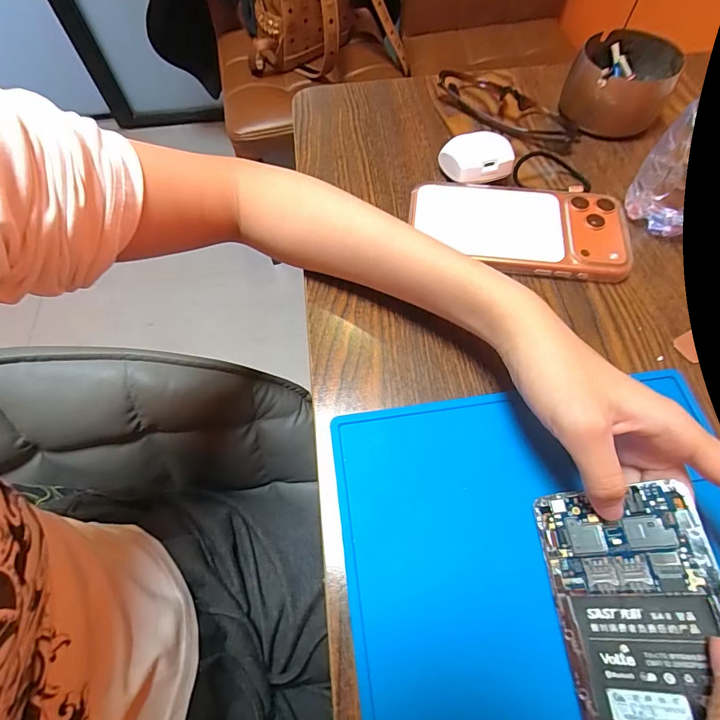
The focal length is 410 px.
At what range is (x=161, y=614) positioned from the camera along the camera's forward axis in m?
0.34

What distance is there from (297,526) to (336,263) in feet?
1.11

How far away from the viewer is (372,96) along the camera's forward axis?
0.42m

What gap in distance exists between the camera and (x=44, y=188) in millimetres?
185

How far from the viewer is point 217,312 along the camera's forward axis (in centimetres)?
121.3

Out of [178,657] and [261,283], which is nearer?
[178,657]

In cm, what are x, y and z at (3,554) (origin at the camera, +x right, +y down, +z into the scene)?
(-18.2, 9.9, 21.1)

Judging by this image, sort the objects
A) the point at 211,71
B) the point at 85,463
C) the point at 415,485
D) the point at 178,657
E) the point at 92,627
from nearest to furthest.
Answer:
the point at 415,485
the point at 92,627
the point at 178,657
the point at 85,463
the point at 211,71

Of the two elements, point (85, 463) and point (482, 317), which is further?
point (85, 463)

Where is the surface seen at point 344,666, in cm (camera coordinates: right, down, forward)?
(-0.8, 15.3, 20.6)

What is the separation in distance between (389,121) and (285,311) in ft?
2.86

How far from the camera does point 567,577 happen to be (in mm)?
209

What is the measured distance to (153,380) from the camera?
454mm

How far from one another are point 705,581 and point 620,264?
0.20 m

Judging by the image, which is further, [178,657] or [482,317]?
[178,657]

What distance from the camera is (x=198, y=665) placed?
35.4 cm

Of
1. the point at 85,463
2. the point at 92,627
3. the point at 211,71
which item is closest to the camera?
the point at 92,627

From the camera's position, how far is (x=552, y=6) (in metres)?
1.08

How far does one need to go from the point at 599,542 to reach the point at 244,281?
46.56 inches

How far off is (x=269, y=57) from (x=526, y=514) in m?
1.11

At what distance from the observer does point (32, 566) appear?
0.747 feet

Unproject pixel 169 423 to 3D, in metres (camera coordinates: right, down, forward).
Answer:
(-0.215, 0.072, 0.465)

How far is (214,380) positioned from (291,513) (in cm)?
19.1
